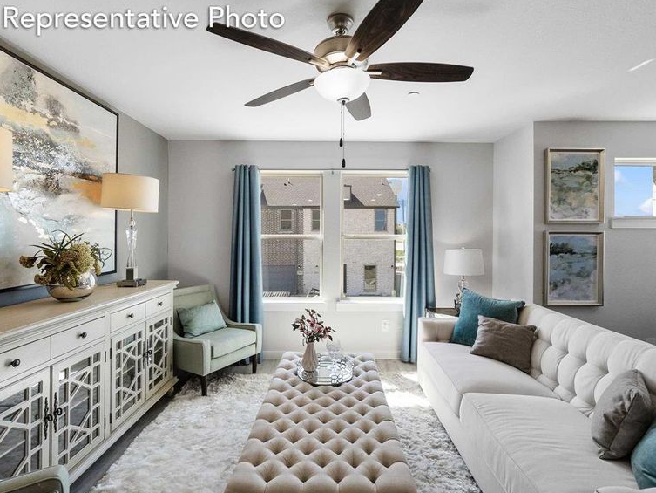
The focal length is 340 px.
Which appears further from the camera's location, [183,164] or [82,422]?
[183,164]

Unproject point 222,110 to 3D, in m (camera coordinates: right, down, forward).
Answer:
(-0.93, -1.20, 2.96)

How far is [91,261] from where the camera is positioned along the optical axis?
2.12 m

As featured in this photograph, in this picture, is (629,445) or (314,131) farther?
(314,131)

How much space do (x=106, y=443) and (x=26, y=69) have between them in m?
2.34

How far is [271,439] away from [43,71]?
2.59 m

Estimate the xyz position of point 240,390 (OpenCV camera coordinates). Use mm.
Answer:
(-806, 1319, 3108)

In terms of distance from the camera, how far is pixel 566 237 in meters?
3.24

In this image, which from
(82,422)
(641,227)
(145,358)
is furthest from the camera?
(641,227)

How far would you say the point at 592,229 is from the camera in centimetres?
327

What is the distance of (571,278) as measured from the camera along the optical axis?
3254mm

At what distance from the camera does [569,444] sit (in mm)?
1512

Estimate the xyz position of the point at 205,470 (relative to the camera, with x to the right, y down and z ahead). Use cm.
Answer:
(-74, 134, 204)

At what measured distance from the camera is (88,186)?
101 inches

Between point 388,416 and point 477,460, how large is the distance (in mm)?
520

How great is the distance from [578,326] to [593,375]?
0.39m

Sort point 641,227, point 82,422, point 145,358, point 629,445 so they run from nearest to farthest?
1. point 629,445
2. point 82,422
3. point 145,358
4. point 641,227

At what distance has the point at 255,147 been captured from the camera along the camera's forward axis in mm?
3962

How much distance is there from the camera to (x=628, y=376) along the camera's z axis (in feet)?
5.26

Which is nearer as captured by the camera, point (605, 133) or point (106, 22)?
point (106, 22)

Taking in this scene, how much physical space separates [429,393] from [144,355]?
2275mm

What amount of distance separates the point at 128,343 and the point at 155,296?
1.49 ft

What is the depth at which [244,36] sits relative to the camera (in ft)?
4.57
